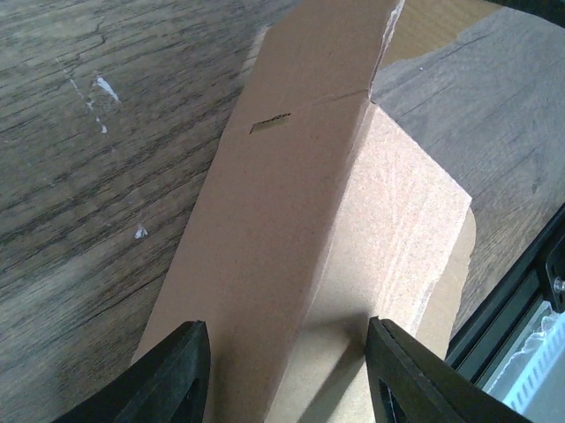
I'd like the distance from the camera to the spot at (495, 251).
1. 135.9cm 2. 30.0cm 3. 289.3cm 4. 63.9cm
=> 2
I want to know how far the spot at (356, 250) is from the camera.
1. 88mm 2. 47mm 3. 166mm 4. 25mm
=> 1
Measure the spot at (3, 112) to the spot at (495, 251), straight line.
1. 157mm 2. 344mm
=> 2
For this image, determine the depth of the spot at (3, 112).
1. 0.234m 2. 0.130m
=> 2
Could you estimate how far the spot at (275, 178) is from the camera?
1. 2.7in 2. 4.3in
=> 2
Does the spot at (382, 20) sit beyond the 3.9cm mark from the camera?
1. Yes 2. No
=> 1
